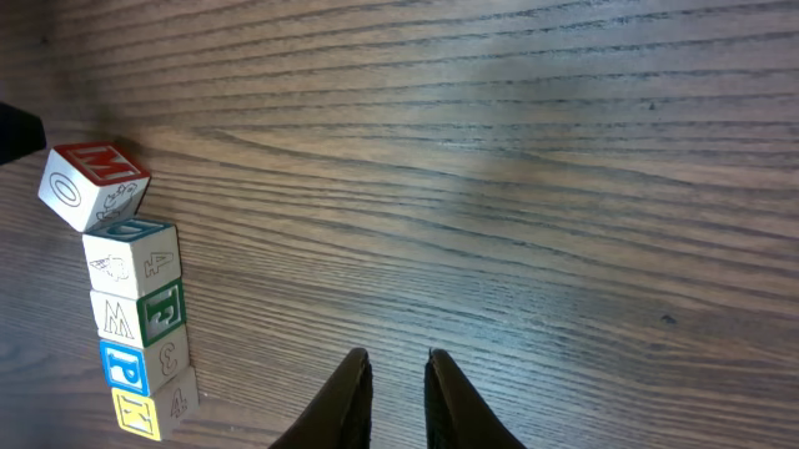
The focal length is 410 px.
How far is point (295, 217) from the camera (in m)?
0.19
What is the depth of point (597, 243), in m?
0.16
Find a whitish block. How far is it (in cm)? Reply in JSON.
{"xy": [93, 186], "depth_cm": 18.4}
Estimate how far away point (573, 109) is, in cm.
14.5
